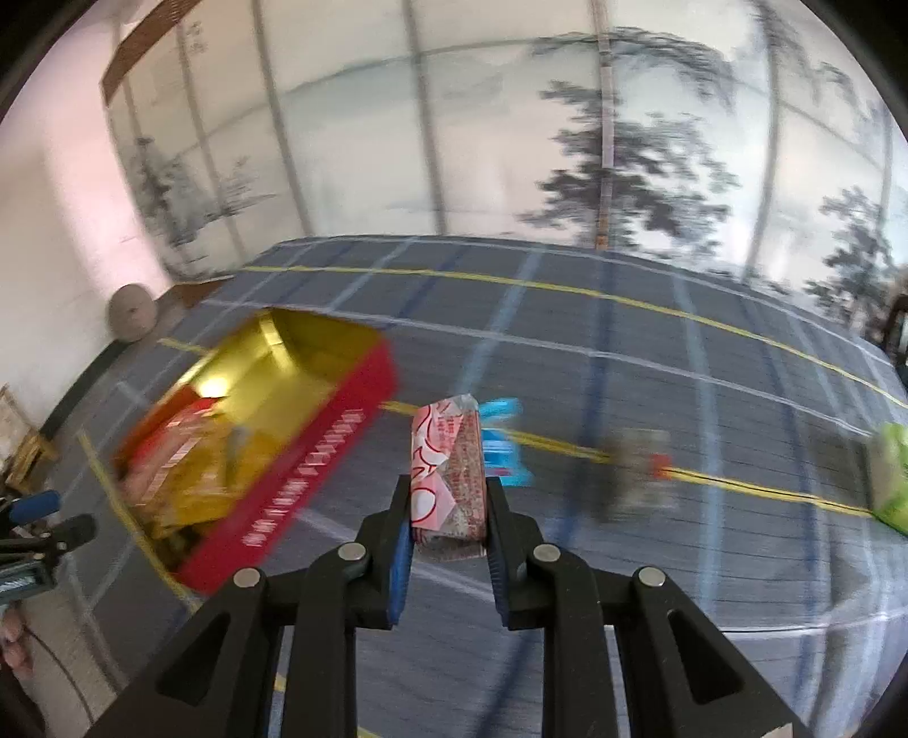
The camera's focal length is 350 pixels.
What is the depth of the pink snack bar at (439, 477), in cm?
10.5
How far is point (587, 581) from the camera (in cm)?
6.4
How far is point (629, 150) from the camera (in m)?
0.609
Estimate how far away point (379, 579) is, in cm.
6.9
